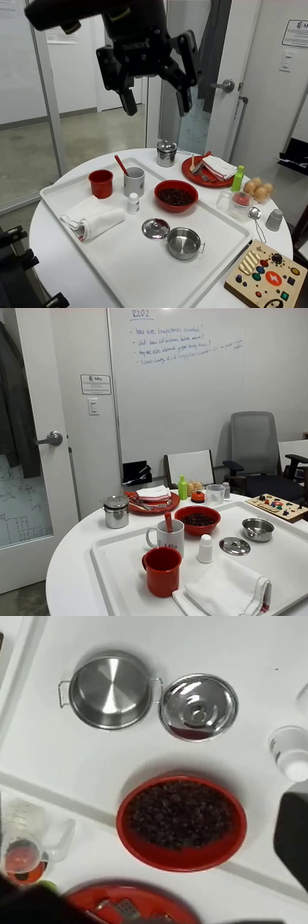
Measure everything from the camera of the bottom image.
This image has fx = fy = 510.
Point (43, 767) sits 0.715 m from the camera.
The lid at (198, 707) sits 0.655 m from the camera.
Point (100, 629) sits 0.605 m from the camera.
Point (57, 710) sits 0.664 m from the camera.
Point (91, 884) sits 0.846 m from the camera.
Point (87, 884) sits 0.847 m from the camera.
